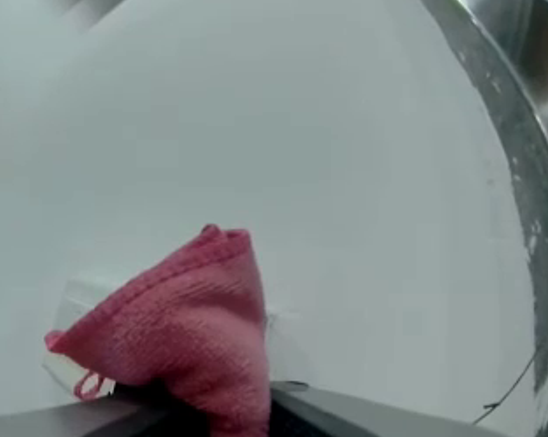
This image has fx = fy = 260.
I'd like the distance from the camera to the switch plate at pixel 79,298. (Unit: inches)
The z-distance from the camera to the switch plate at pixel 79,298 is 6.0 in.
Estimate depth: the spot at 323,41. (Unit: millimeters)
Measured from the camera, the spot at 323,41 is 182 mm away.
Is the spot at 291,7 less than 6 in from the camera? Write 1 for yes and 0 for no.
0
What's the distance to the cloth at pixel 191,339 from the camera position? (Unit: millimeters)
From the lens, the cloth at pixel 191,339 is about 70 mm away.
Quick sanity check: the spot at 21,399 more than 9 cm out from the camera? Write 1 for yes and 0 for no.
1
